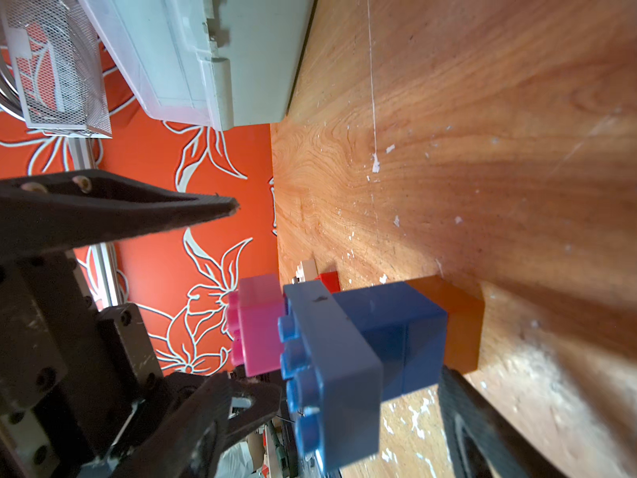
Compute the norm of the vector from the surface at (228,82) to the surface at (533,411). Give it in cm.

39.6

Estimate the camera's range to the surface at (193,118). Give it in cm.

43.2

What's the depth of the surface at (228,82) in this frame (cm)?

34.2

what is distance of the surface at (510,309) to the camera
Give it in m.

0.097

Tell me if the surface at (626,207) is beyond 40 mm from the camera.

yes

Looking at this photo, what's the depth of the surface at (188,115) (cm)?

42.6

